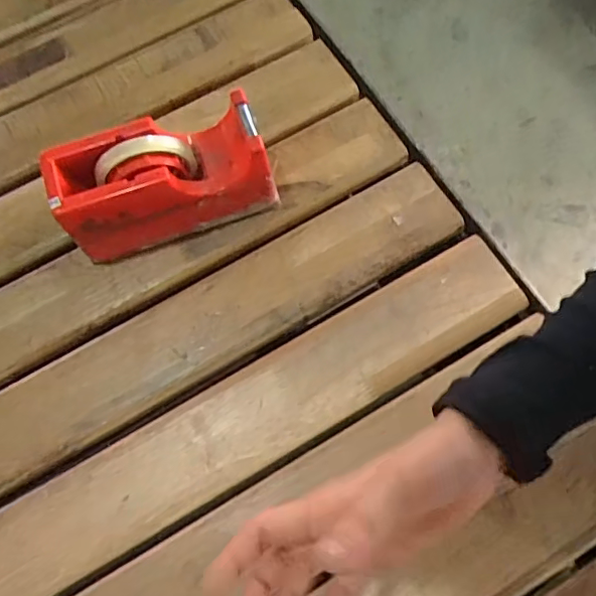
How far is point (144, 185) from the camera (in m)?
0.506
